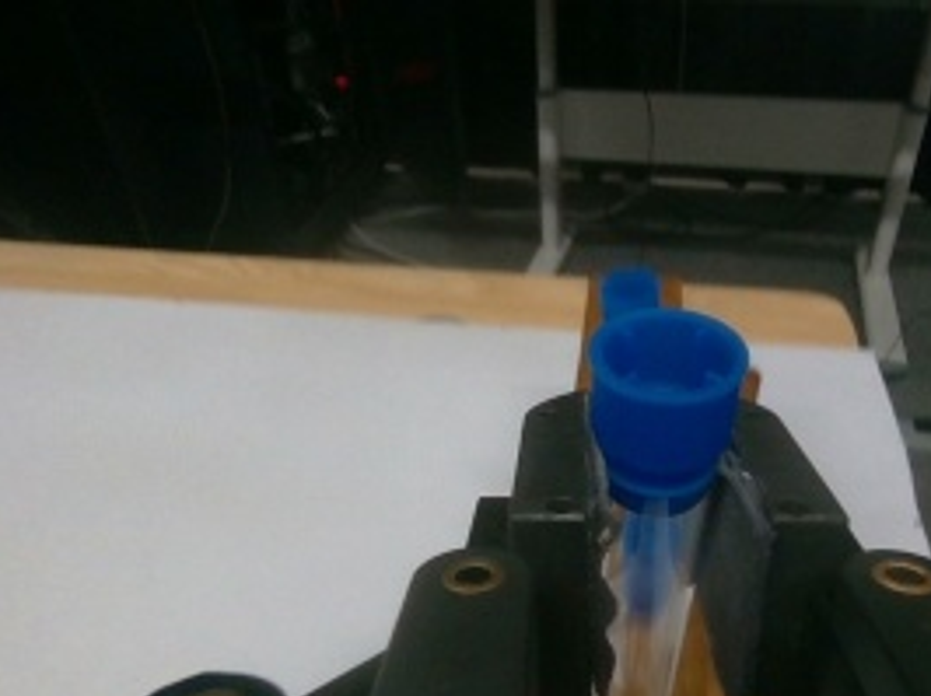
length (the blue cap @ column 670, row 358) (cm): 2.1
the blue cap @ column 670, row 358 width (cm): 1.5
